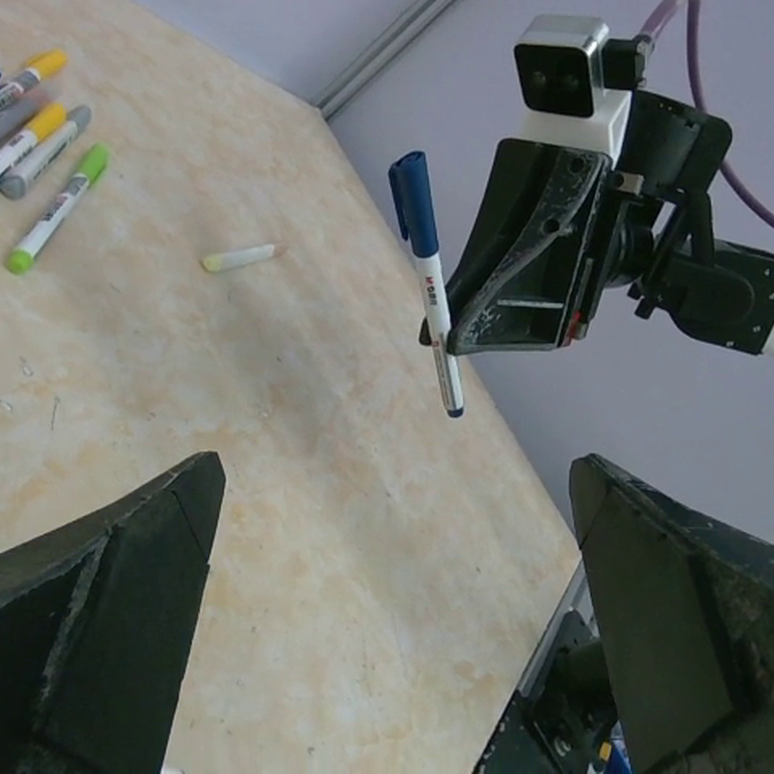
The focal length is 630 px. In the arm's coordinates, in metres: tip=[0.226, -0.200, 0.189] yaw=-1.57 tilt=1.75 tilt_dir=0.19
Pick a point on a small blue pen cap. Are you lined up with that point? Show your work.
Small blue pen cap: at (408, 176)
Where the gripper would land if lowered straight down: (34, 722)
Offset right in the picture: about -0.021 m (measured parallel to the ground, though from here the point appears right of the landing spot)
Offset up in the picture: about 0.122 m
Picture right, in the arm's axes = (cos(yaw), sin(yaw)) = (cos(-1.57), sin(-1.57)) = (0.001, -1.000)
Picture up, in the arm's axes = (-sin(yaw), cos(yaw)) = (1.000, 0.001)
Move = offset right * picture right + offset up * picture up = -0.021 * (0.001, -1.000) + 0.122 * (1.000, 0.001) = (0.122, 0.021) m
New position = tip + move = (0.226, -0.200) + (0.122, 0.021) = (0.348, -0.179) m
Length of the move = sqrt(0.122^2 + 0.021^2) = 0.124 m
Lined up (within 0.02 m)? 0.124 >= 0.02, so no
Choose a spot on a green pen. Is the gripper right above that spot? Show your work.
Green pen: at (92, 165)
Where the gripper would land if lowered straight down: (34, 722)
Offset right in the picture: about -0.128 m (measured parallel to the ground, though from here the point appears right of the landing spot)
Offset up in the picture: about 0.293 m
Picture right, in the arm's axes = (cos(yaw), sin(yaw)) = (cos(-1.57), sin(-1.57)) = (0.001, -1.000)
Picture up, in the arm's axes = (-sin(yaw), cos(yaw)) = (1.000, 0.001)
Move = offset right * picture right + offset up * picture up = -0.128 * (0.001, -1.000) + 0.293 * (1.000, 0.001) = (0.293, 0.128) m
New position = tip + move = (0.226, -0.200) + (0.293, 0.128) = (0.519, -0.072) m
Length of the move = sqrt(0.293^2 + 0.128^2) = 0.320 m
Lined up (within 0.02 m)? 0.320 >= 0.02, so no
